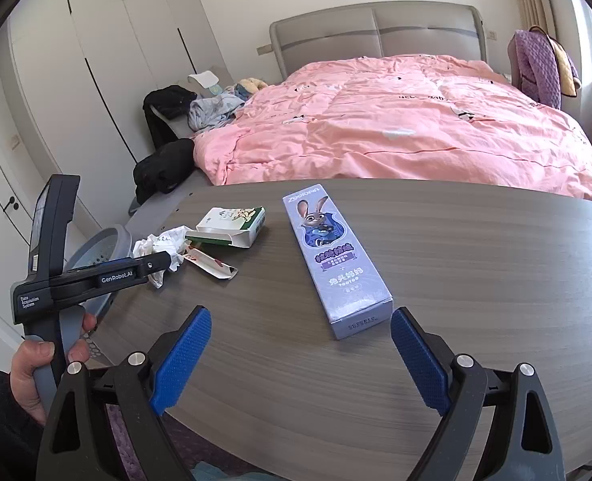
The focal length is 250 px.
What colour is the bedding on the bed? Pink
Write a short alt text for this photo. A hand-held gripper reaches over a tabletop with a tall cartoon rabbit box and some small litter, with a bed in the background.
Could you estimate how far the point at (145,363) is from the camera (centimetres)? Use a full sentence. The point at (145,363) lies at roughly 6.6 cm from the camera.
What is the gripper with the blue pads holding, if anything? It isn't holding anything; its jaws are open.
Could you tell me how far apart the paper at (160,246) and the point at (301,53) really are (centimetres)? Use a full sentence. The Euclidean distance from the paper at (160,246) to the point at (301,53) measures 219.8 cm.
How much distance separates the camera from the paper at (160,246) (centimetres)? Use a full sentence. Along the camera's viewing axis, the paper at (160,246) is 25.6 cm out.
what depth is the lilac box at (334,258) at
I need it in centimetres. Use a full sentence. In camera coordinates, the lilac box at (334,258) has a depth of 17.9 cm.
